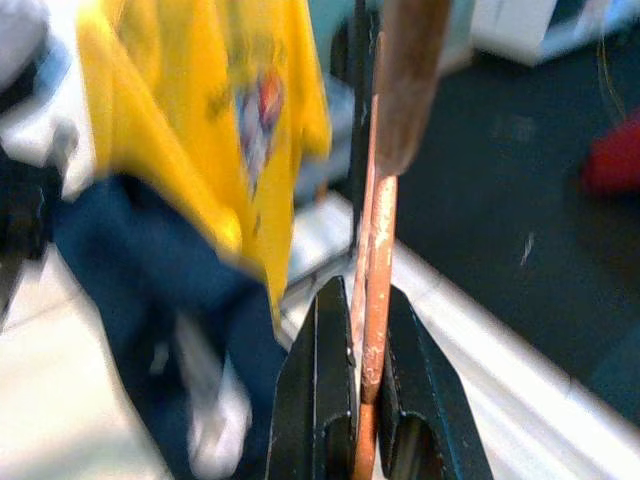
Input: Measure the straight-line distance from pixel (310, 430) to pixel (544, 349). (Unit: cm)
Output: 98.1 cm.
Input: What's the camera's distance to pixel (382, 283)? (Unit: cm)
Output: 7.3 cm.
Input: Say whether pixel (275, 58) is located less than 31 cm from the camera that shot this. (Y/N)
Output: N.
